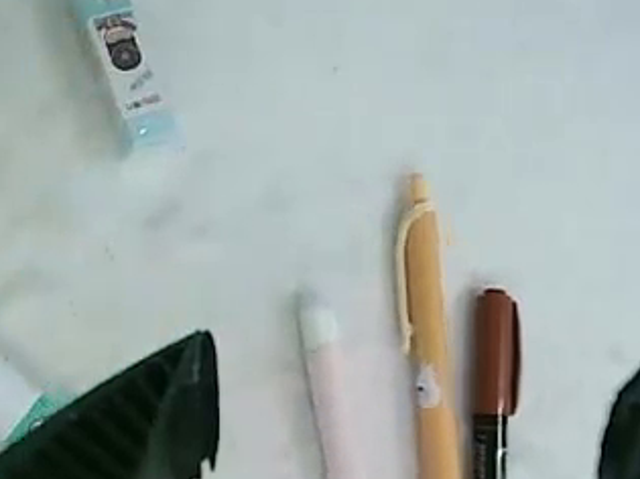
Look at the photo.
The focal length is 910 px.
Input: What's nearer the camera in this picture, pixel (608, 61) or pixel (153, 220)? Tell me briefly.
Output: Pixel (153, 220), it seems.
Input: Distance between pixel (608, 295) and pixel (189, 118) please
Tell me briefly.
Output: About 6.4 in apart.
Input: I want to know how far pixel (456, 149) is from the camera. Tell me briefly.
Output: Its depth is about 13.0 in.
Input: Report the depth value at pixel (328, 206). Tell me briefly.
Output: Maybe 12.2 in.
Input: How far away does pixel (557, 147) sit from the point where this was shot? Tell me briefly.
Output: Estimated at 13.5 in.
